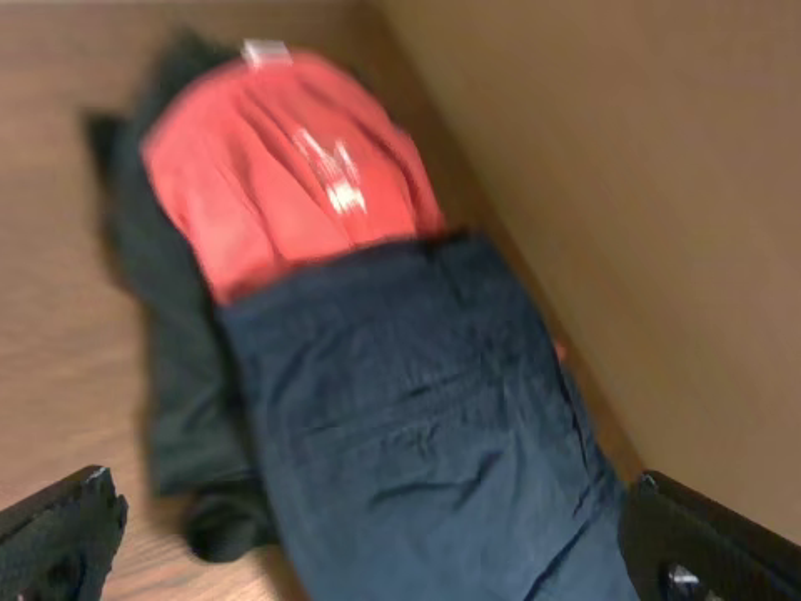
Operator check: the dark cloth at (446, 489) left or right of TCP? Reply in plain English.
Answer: Right for the dark cloth at (446, 489).
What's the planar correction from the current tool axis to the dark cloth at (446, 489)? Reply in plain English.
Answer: It's 1.8 inches right and 6.8 inches down.
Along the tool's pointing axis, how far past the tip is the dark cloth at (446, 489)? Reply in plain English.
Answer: About 7.1 inches along the axis.
